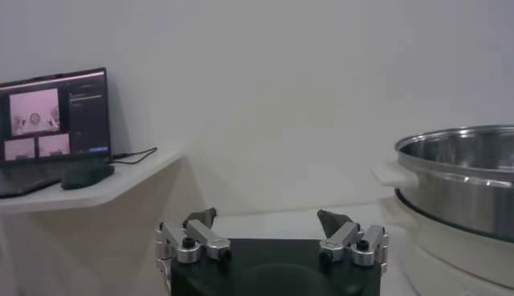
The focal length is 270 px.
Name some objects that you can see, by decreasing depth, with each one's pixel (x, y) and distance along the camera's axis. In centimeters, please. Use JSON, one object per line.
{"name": "black laptop", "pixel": [49, 124], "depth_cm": 72.6}
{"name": "black computer mouse", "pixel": [78, 176], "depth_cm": 47.7}

